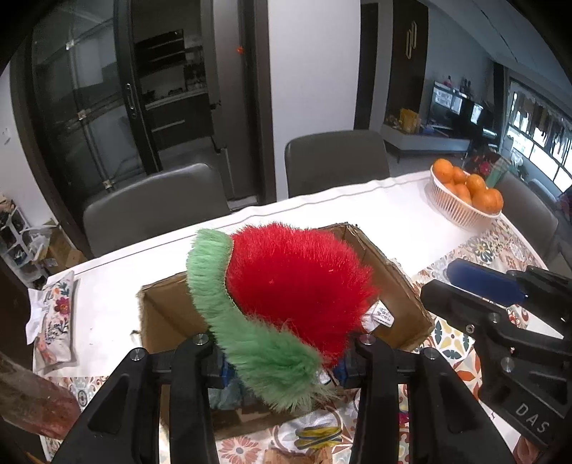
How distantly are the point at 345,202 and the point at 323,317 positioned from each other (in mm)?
479

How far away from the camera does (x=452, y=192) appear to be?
453mm

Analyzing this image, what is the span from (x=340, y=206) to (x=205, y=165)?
0.32 metres

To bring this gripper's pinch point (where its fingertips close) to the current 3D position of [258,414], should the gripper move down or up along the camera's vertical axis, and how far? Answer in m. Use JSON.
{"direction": "down", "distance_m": 0.179}

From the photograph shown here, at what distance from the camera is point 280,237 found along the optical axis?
0.266 ft

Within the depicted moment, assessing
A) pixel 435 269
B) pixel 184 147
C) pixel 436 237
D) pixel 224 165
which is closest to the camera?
pixel 435 269

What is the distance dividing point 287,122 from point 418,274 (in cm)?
114.6

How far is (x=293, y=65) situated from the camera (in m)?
0.92

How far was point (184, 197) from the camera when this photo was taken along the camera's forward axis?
44.9 centimetres

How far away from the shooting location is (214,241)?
0.254 feet

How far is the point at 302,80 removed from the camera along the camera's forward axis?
99.6 cm

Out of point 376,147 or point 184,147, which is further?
point 184,147

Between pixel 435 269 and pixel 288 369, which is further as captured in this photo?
pixel 435 269

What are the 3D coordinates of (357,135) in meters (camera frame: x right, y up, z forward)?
(0.223, 0.324, 0.581)

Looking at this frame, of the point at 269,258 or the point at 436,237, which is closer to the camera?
the point at 269,258

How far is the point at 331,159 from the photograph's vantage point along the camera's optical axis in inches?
22.22

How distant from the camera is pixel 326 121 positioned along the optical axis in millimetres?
1246

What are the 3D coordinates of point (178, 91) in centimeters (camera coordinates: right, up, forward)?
(-147.1, 212.6, 229.3)

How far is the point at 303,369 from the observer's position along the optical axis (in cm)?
6.2

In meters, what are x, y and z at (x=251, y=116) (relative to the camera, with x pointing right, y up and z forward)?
(-0.203, 0.804, 1.224)

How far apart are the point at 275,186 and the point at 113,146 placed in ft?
3.99

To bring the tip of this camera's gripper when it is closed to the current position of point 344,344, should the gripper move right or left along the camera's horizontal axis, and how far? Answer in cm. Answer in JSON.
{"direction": "right", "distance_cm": 2.2}

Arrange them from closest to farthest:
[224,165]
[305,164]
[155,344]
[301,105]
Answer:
1. [155,344]
2. [305,164]
3. [301,105]
4. [224,165]

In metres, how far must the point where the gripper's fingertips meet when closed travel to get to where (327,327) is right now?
0.06

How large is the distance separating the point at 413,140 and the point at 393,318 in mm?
2637

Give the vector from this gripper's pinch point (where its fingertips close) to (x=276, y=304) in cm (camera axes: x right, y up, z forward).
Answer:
(-0.2, 1.5, -6.2)

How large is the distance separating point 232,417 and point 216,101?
1483 millimetres
